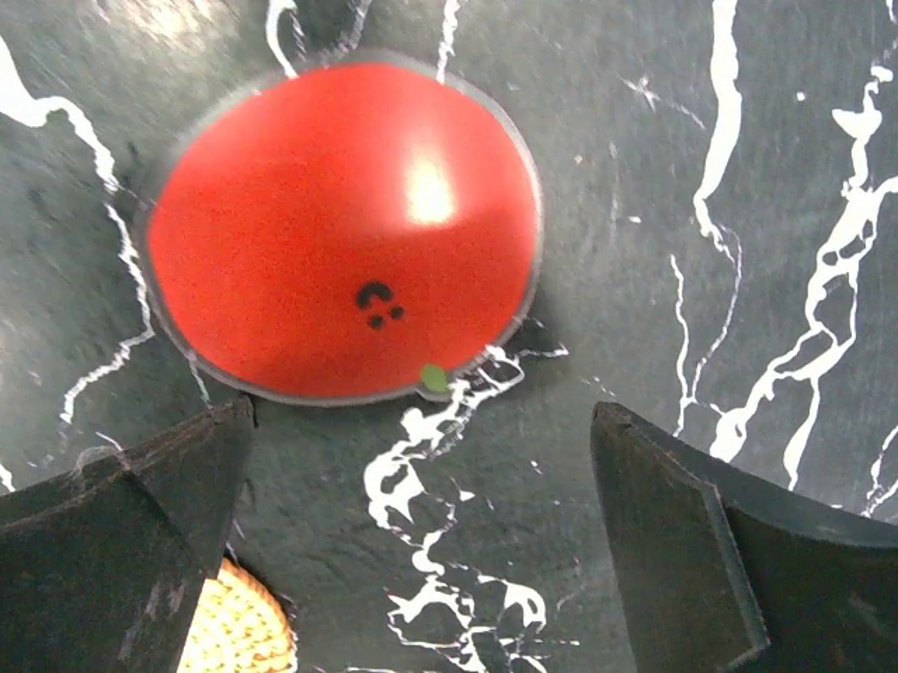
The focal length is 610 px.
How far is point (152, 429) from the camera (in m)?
0.149
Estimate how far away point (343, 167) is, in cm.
12.8
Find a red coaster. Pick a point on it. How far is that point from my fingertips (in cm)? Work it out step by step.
Where the fingertips would meet: pixel (416, 415), depth: about 14.9 cm
Red coaster: pixel (341, 232), depth: about 13.4 cm
Ahead = object depth - fingertip depth = 13.4 - 14.9 = -1.5 cm
Right of the fingertips: about -1.6 cm
Down from the fingertips: about -4.2 cm
Distance = sqrt(ahead^2 + right^2 + down^2) = sqrt((-1.5)^2 + (-1.6)^2 + (-4.2)^2) = 4.7 cm
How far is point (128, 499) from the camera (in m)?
0.092
